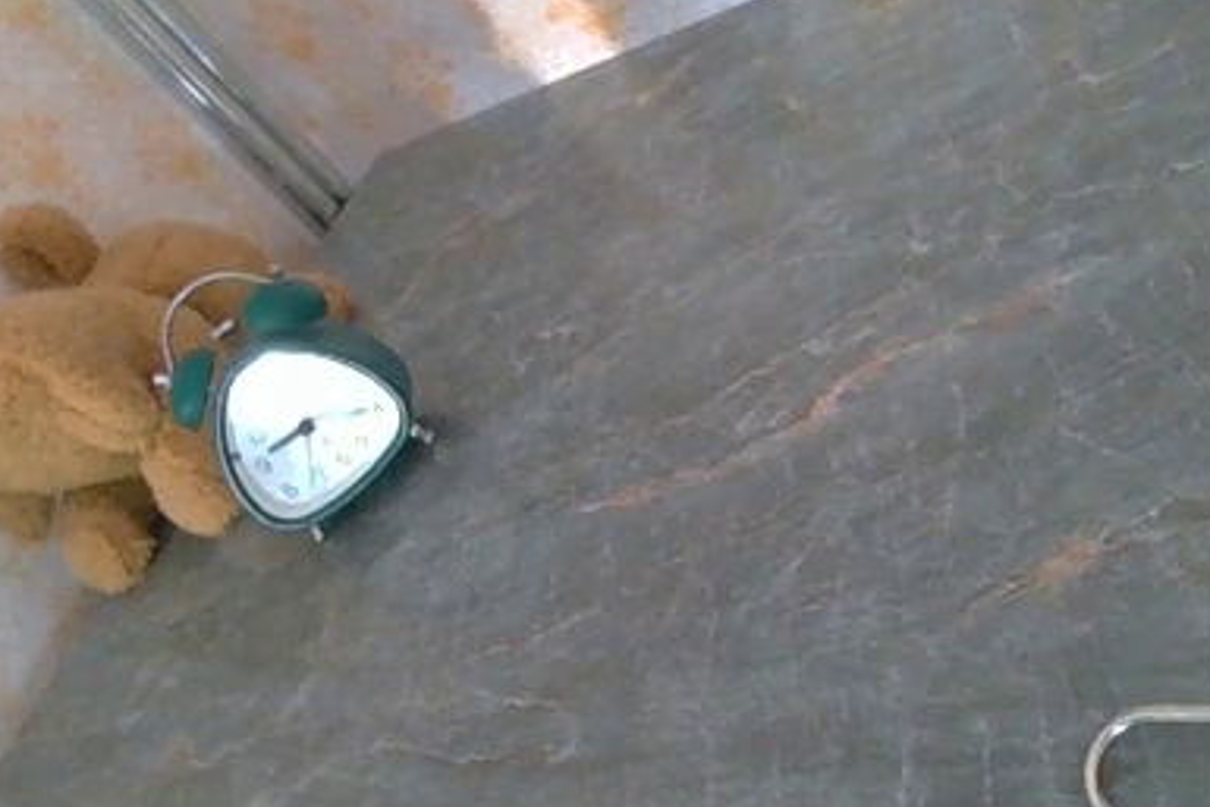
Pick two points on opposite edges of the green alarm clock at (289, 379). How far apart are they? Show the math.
Actual size ≈ 7.5 cm
Edge pixels: (215, 448), (347, 327)
Size in pixels = sqrt((347 - 215)^2 + (448 - 327)^2) = 179 px
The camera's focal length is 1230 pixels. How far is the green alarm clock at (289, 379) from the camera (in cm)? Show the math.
Depth = focal length * actual size / size in pixels = 1230 * 7.5 / 179 = 51.5 cm
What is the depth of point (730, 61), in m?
0.58
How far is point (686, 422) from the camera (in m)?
0.44
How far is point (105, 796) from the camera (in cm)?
54.7
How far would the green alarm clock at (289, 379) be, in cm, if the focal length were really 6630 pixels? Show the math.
Depth = focal length * actual size / size in pixels = 6630 * 7.5 / 179 = 277.8 cm
